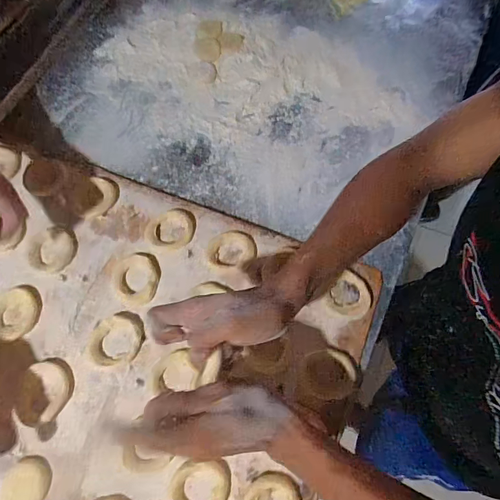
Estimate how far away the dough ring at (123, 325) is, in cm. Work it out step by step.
Opposite edges: (91, 338), (145, 338)
Actual size ≈ 6.4 cm
Size in pixels = 145 − 91 = 54 px
Focal length ≈ 390 px
Depth = focal length × actual size / size in pixels = 390 × 6.4 / 54 = 46.2 cm
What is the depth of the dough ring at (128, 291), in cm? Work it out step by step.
Opposite edges: (137, 252), (137, 305)
Actual size ≈ 6.7 cm
Size in pixels = 305 − 252 = 53 px
Depth = focal length × actual size / size in pixels = 390 × 6.7 / 53 = 49.3 cm
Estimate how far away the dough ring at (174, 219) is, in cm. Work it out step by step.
Opposite edges: (146, 228), (195, 228)
Actual size ≈ 6.5 cm
Size in pixels = 195 − 146 = 49 px
Depth = focal length × actual size / size in pixels = 390 × 6.5 / 49 = 51.7 cm
